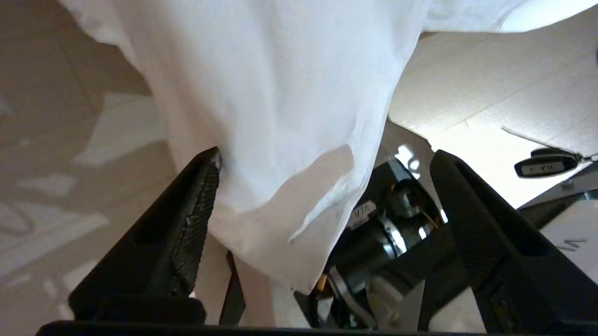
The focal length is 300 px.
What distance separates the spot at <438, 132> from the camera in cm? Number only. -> 87.3
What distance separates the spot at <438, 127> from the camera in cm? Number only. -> 87.3
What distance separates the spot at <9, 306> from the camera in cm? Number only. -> 58.8
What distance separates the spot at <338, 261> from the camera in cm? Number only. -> 61.7
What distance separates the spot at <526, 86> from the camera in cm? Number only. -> 95.4
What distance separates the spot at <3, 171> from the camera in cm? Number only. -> 58.9
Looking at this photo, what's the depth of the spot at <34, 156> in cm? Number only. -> 60.5
